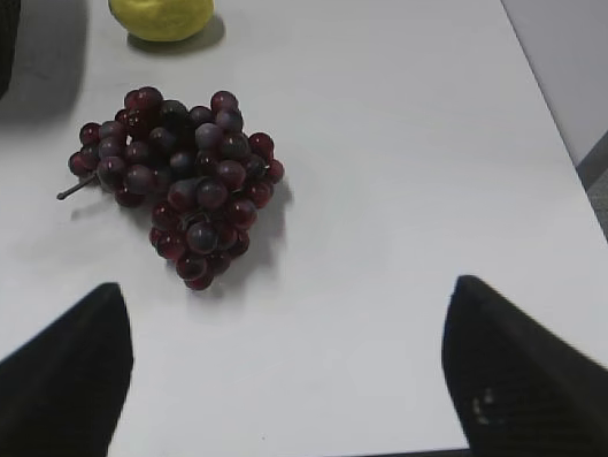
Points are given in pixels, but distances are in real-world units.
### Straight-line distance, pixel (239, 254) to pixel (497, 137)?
Approx. 224 mm.

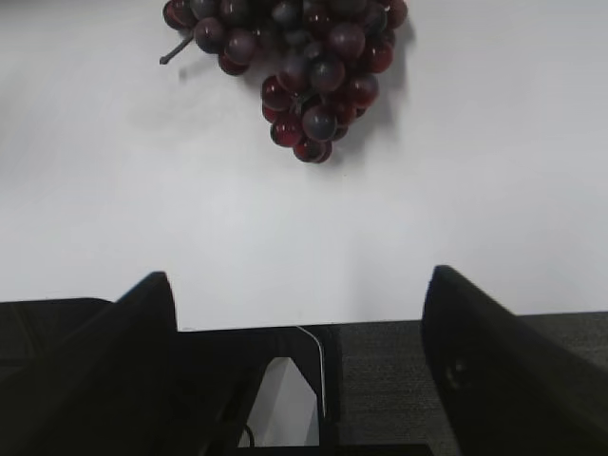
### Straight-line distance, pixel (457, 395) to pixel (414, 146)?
Approx. 193 mm.

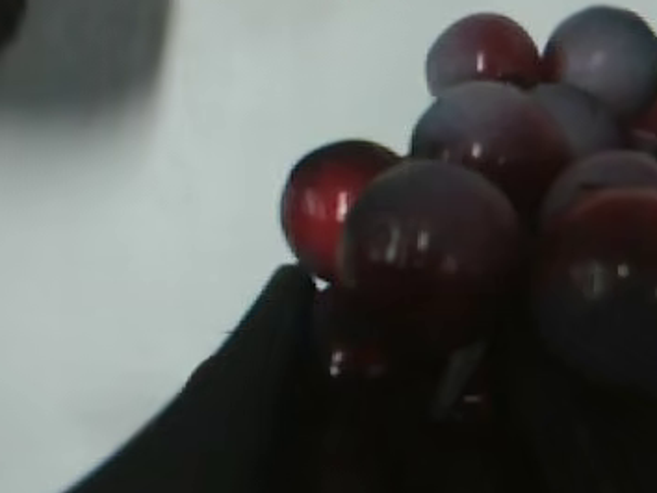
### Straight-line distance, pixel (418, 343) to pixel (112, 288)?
Approx. 272 mm.

